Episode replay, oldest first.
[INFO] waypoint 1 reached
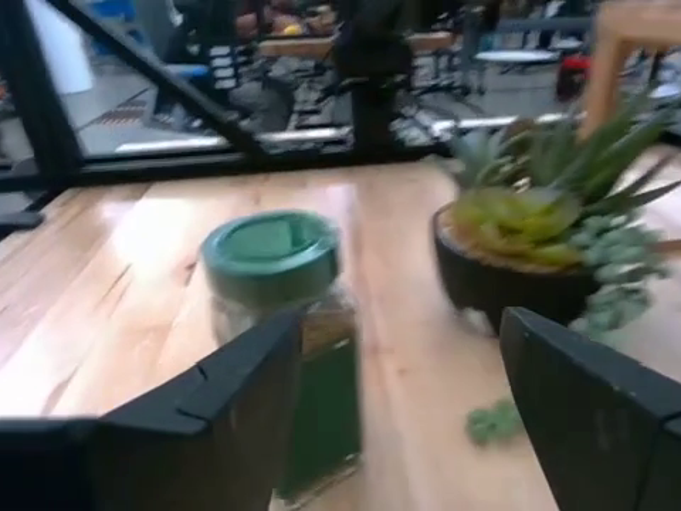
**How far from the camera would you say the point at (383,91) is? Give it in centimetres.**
51 cm

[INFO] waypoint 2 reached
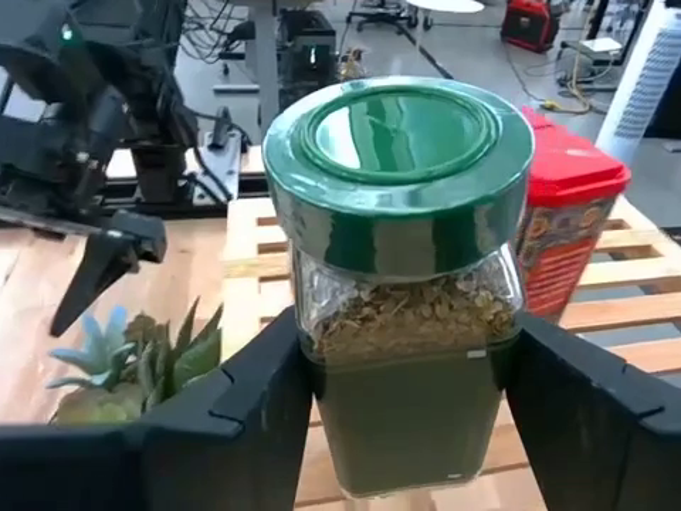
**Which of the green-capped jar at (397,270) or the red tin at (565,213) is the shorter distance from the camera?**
The green-capped jar

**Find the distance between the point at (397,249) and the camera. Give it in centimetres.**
6 cm

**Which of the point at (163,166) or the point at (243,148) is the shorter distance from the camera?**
The point at (163,166)

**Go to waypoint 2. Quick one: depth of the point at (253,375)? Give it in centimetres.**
7 cm

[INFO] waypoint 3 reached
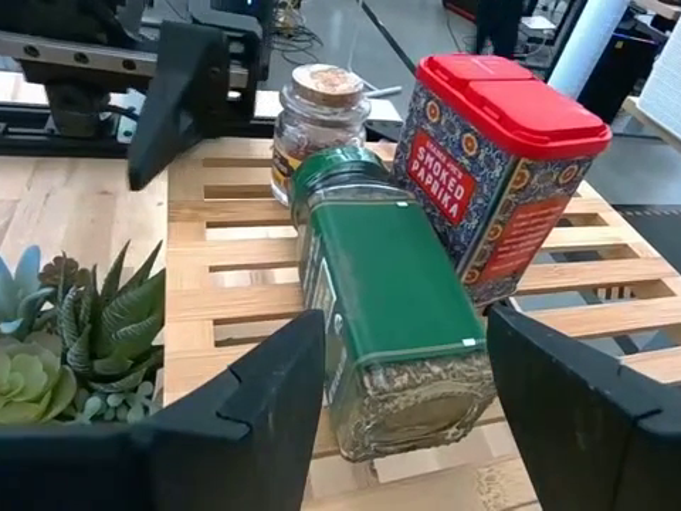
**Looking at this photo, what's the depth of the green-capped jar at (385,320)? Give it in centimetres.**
12 cm

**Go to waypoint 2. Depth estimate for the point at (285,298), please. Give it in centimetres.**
21 cm

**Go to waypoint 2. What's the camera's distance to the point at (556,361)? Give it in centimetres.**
8 cm

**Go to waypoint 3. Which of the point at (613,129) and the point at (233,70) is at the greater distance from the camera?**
The point at (613,129)

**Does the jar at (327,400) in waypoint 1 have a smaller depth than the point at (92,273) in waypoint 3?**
Yes

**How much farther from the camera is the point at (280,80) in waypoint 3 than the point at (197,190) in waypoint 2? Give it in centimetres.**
186 cm

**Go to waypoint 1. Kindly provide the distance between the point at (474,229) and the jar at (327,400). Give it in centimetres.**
11 cm

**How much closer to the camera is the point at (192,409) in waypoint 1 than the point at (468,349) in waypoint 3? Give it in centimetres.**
6 cm

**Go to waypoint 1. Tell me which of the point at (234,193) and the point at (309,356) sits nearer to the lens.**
The point at (309,356)

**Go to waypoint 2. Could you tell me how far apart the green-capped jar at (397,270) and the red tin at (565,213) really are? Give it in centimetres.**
10 cm

